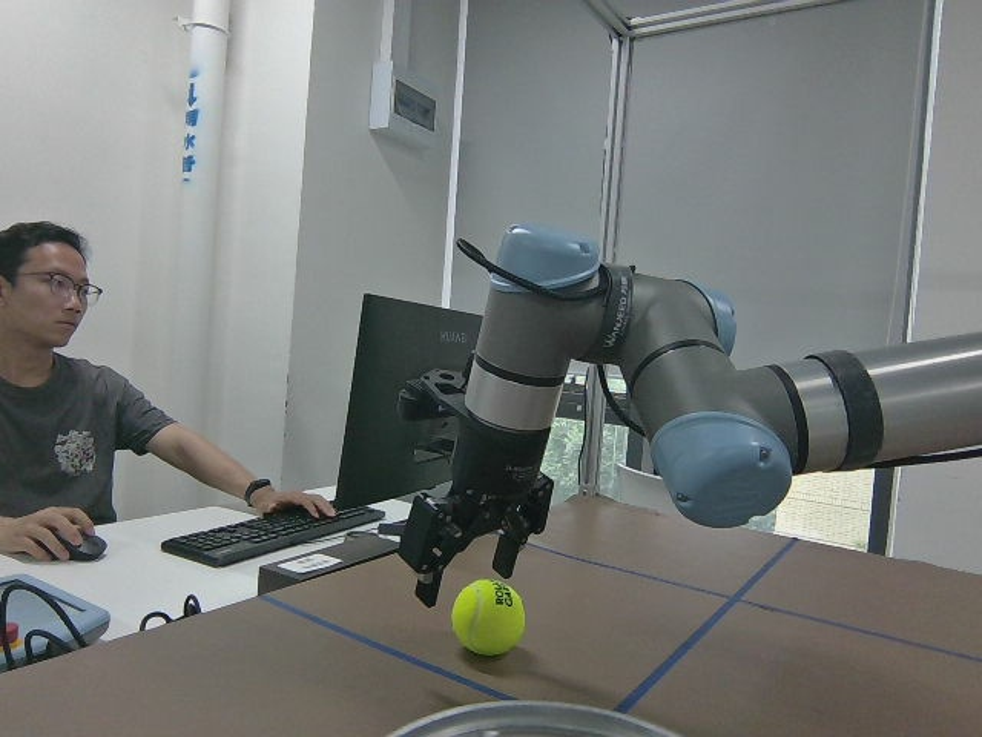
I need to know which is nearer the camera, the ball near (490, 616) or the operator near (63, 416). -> Looks like the ball.
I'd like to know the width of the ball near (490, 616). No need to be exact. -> That'd be about 7 cm.
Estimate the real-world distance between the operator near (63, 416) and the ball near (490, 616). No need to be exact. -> Best guess: 119 cm.
